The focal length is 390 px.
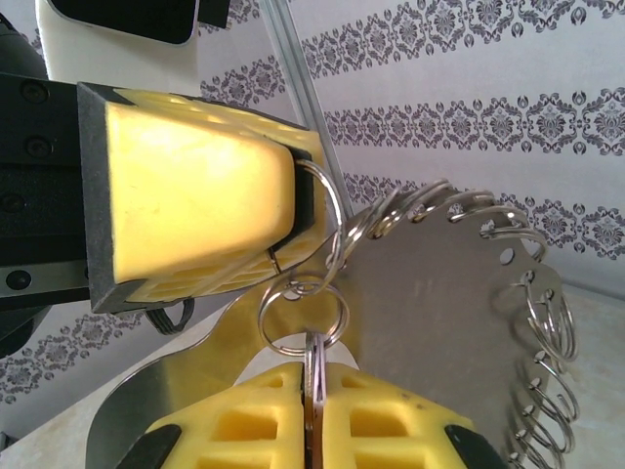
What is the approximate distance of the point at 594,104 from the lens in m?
0.393

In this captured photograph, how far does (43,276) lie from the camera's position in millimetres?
116

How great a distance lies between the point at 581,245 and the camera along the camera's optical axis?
479mm

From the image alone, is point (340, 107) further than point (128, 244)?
Yes

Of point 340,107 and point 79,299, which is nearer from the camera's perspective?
point 79,299

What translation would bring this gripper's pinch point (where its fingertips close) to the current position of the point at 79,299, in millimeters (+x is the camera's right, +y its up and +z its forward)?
(-78, 15, 33)

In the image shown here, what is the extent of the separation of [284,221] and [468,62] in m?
0.506

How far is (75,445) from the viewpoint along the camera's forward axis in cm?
53.2

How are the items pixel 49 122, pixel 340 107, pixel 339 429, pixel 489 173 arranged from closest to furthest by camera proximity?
pixel 339 429
pixel 49 122
pixel 489 173
pixel 340 107

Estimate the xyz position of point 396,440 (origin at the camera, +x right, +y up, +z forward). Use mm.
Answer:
(13, -32, 60)

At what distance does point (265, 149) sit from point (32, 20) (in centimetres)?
66.1

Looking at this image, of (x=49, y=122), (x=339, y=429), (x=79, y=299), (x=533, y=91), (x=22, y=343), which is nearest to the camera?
(x=339, y=429)

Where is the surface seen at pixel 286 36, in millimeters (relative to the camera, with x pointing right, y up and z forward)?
(-48, 374, 707)

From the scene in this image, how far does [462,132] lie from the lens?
537 millimetres

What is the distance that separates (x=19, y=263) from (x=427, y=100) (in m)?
0.554

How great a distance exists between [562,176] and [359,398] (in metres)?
0.491

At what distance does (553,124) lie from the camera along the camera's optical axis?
434 millimetres

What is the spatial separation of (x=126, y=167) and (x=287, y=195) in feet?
0.099

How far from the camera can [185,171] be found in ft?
0.223

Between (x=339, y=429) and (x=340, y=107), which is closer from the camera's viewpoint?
(x=339, y=429)

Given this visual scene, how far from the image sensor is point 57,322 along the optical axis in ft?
2.037

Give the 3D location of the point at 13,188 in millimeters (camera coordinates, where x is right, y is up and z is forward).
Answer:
(-82, 14, 104)

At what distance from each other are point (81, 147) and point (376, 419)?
91 mm

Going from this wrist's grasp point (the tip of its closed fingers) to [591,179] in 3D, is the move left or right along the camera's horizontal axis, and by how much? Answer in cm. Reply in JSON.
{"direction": "right", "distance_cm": 31.5}

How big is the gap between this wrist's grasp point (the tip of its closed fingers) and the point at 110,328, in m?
0.687

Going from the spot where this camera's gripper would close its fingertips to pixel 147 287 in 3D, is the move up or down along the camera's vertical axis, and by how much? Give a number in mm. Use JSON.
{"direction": "up", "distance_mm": 25}

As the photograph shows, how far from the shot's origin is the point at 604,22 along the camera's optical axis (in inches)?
13.95
